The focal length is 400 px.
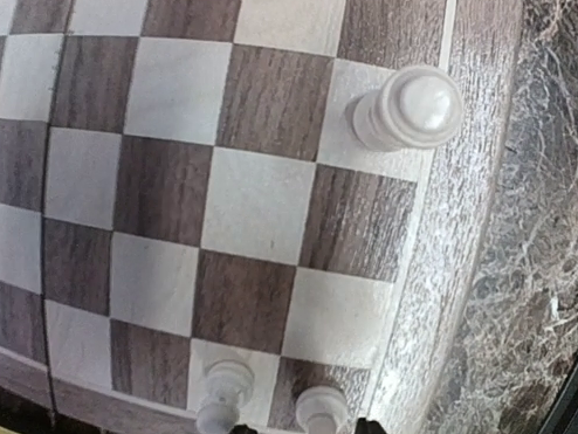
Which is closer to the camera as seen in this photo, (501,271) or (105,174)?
(105,174)

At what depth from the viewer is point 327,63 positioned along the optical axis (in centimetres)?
10.7

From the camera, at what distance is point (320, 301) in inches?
4.68

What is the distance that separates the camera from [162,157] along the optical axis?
0.115 meters

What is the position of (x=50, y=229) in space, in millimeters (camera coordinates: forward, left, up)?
(121, 81, -4)

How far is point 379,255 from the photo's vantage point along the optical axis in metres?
0.115

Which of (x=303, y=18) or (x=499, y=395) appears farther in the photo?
(x=499, y=395)

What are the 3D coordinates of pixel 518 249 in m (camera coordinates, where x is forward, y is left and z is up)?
(0.136, -0.088, -0.012)

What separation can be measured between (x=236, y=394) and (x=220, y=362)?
1.3 centimetres

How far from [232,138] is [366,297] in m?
0.061

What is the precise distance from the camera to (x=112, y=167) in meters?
0.116

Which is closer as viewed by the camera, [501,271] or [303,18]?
[303,18]

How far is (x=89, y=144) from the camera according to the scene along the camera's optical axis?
115 millimetres

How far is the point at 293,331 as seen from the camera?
0.121 m

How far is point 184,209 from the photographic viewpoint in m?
0.117

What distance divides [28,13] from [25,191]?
2.51 inches

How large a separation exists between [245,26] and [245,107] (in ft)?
0.079

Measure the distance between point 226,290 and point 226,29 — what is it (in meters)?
0.078

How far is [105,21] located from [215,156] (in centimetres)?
5.8

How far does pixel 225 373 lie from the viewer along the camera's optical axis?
0.118m

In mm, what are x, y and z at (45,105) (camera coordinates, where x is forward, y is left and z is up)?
(114, 82, 37)
